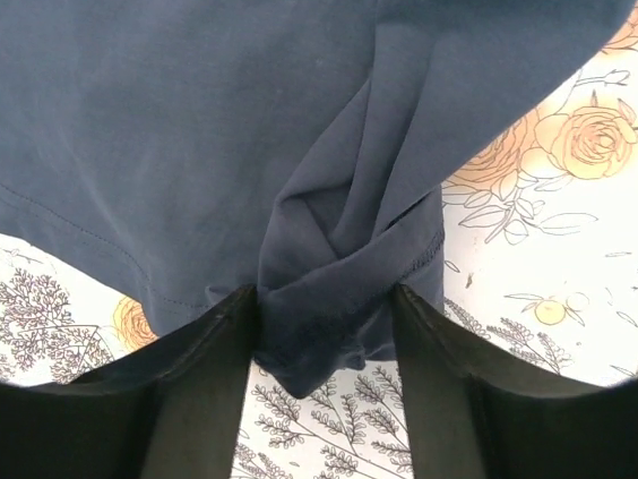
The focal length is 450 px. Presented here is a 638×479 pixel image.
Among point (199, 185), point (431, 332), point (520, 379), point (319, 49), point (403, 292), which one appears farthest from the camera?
point (199, 185)

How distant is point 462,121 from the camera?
14.5 centimetres

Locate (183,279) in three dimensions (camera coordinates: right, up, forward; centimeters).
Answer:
(-5.6, -1.7, 18.7)

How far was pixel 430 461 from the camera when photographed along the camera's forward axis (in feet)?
0.287

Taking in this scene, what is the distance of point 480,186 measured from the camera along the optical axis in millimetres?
169

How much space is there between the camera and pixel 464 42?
14.0cm

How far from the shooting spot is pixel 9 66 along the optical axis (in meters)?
0.183

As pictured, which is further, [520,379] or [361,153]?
[361,153]

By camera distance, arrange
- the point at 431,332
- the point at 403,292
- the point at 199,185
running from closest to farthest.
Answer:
the point at 431,332
the point at 403,292
the point at 199,185

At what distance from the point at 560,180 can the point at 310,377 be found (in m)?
0.118

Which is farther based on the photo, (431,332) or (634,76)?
(634,76)

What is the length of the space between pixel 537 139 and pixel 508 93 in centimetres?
3.0

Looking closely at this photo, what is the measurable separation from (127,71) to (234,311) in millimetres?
109

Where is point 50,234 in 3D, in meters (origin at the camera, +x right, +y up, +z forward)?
(-0.126, 0.002, 0.209)

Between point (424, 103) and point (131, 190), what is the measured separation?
0.391 ft

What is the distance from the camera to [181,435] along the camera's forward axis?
0.072 meters

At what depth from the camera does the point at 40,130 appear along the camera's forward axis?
0.189 meters

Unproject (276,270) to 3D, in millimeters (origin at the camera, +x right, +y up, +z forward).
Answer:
(-15, -11, 157)

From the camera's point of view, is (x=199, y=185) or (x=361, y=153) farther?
(x=199, y=185)

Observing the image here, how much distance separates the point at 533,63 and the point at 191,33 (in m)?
0.117

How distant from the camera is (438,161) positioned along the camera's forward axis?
0.485 ft

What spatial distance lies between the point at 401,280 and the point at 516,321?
6.2cm

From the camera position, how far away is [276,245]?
157mm
